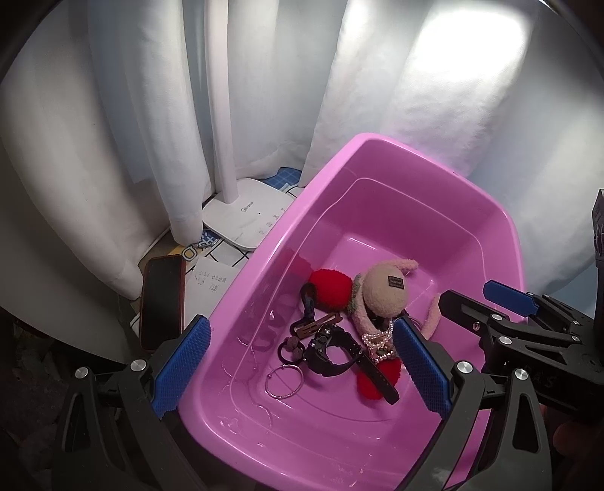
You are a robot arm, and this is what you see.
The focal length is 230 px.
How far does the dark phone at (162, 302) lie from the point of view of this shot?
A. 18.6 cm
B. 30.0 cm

B

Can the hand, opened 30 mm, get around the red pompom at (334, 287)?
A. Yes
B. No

B

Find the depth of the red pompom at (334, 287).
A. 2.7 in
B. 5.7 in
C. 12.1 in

C

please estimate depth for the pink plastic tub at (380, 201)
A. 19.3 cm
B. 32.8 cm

B

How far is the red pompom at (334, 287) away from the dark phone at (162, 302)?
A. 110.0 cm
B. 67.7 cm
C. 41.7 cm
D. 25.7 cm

D

